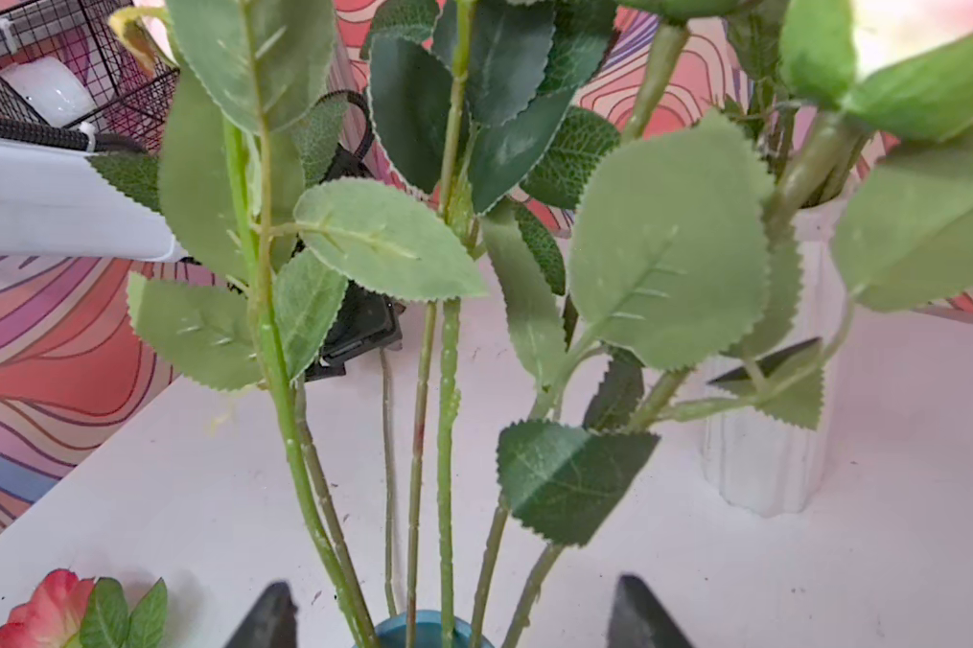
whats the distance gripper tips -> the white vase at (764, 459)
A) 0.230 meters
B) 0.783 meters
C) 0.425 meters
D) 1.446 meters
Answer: C
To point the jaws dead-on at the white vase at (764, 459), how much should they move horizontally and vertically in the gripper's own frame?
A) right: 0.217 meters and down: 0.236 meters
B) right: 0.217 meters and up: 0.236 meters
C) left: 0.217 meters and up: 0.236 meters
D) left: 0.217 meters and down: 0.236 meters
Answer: A
